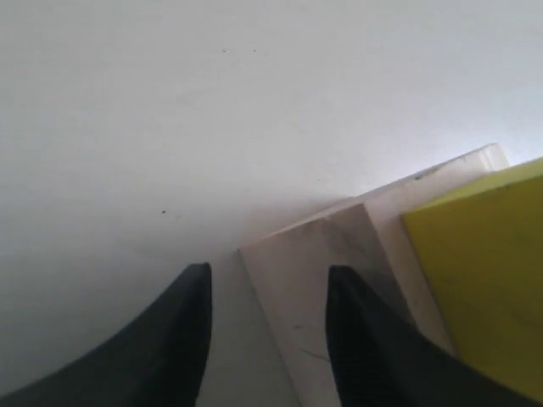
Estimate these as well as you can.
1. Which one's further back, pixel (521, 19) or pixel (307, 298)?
Pixel (521, 19).
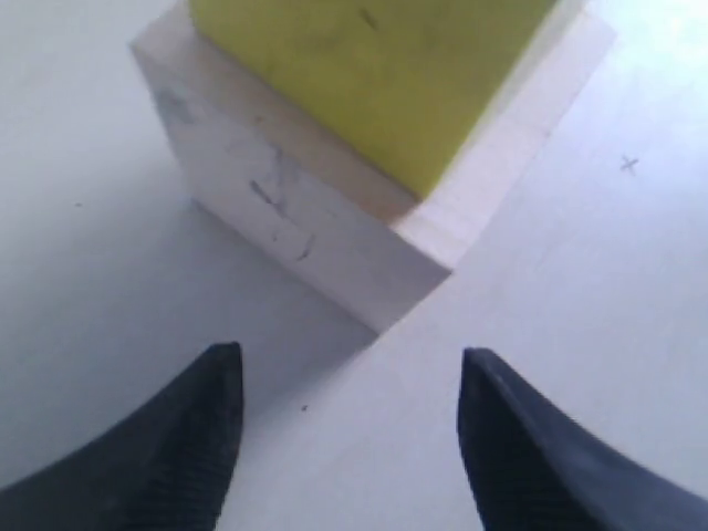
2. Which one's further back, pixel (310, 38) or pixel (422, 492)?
Pixel (422, 492).
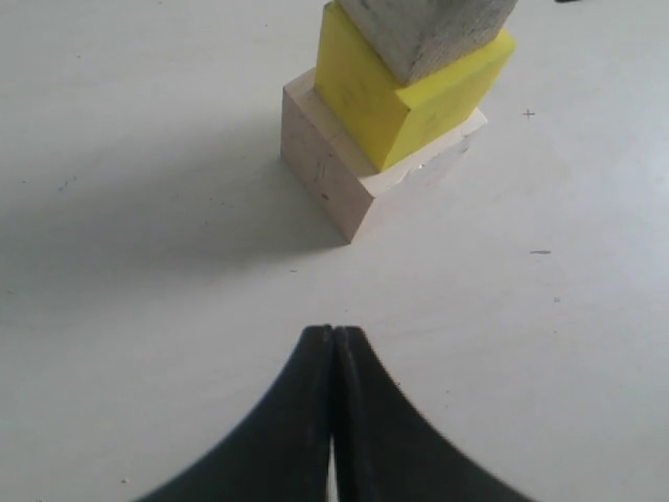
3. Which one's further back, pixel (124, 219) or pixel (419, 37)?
Pixel (124, 219).
